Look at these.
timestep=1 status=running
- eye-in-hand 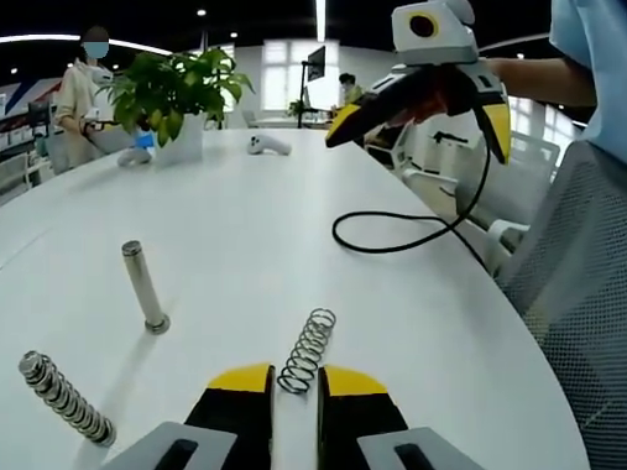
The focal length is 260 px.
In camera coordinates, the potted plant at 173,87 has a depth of 47.0 centimeters.
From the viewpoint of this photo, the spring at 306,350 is 12.8 centimeters away.
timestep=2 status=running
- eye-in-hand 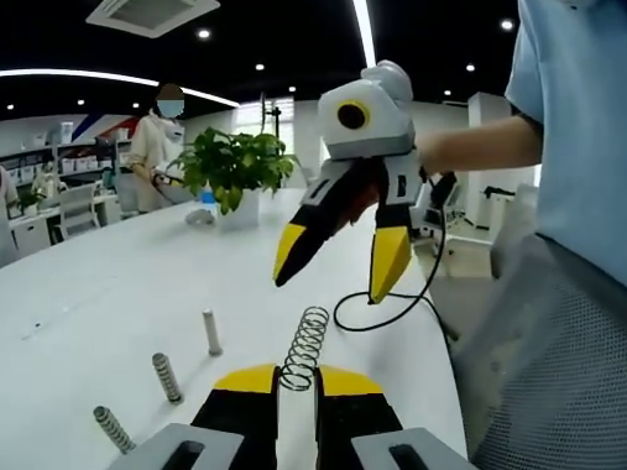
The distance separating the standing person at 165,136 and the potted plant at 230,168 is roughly 93.8 centimeters.
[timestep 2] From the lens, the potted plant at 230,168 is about 71.1 centimeters away.
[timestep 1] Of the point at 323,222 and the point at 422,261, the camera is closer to the point at 422,261.
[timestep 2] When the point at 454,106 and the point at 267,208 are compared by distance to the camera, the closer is the point at 267,208.
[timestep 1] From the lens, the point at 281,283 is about 18.6 centimeters away.
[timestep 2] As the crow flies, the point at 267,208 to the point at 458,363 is 104.8 centimeters.
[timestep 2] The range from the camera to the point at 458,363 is 24.2 centimeters.
